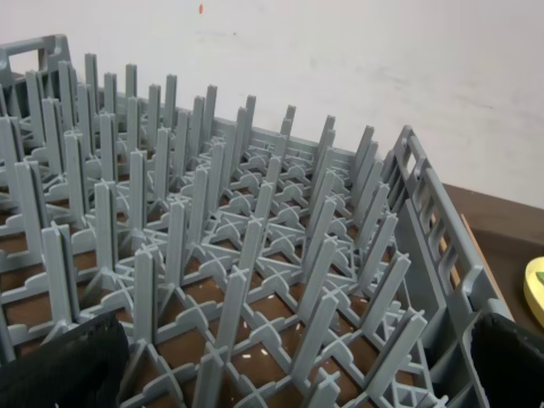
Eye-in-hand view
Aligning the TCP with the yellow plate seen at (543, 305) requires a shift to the right.
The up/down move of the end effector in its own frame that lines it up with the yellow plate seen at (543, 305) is 0.191 m down.
